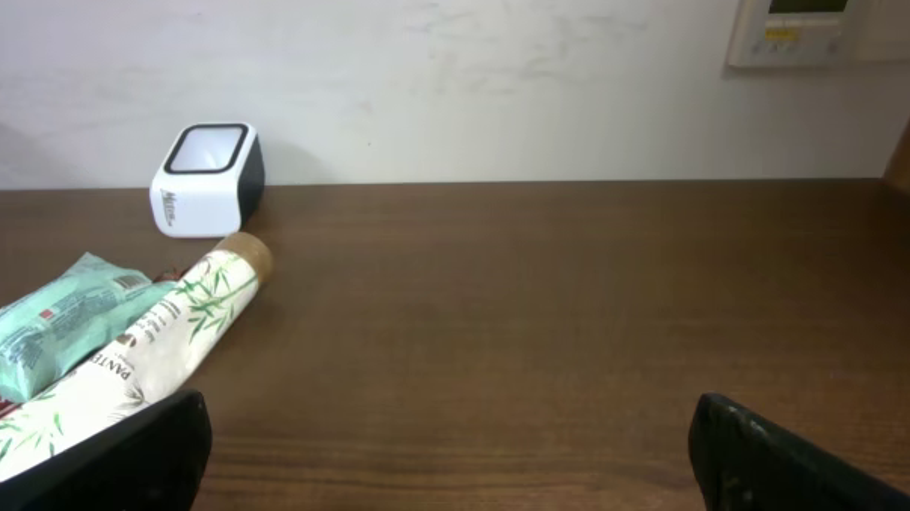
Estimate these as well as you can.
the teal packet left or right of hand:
Left.
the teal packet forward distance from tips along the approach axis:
0.172m.
